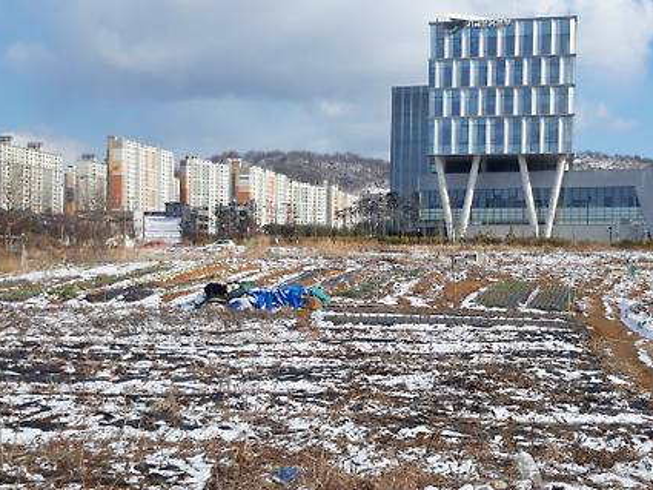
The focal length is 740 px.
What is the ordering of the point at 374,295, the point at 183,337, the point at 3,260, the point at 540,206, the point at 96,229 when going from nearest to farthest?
1. the point at 183,337
2. the point at 374,295
3. the point at 3,260
4. the point at 96,229
5. the point at 540,206

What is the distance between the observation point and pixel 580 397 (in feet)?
27.4

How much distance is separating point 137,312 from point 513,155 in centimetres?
5625

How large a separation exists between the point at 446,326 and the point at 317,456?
30.8 feet

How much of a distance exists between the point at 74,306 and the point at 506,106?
5527 cm

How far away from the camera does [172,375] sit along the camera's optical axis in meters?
9.53

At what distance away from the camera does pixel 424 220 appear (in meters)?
76.1

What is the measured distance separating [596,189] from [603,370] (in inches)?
2500

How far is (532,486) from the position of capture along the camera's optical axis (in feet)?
17.2

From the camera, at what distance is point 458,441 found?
647 centimetres

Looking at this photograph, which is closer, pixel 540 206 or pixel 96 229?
pixel 96 229

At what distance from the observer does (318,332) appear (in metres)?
13.9

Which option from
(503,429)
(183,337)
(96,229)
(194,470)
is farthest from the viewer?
(96,229)

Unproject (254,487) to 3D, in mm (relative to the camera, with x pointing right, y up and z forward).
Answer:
(-493, -1669, 5122)

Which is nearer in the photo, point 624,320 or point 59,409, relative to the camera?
point 59,409

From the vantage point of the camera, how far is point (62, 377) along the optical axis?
30.8ft

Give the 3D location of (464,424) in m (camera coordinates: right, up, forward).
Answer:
(1.34, -1.75, 7.10)

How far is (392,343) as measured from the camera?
12.6 m

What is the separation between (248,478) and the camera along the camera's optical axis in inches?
211

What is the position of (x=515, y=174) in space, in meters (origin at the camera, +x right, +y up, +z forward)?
(18.58, 6.95, 71.56)

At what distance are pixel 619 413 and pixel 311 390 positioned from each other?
11.2ft

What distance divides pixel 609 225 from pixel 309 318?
194ft

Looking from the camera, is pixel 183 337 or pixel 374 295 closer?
pixel 183 337
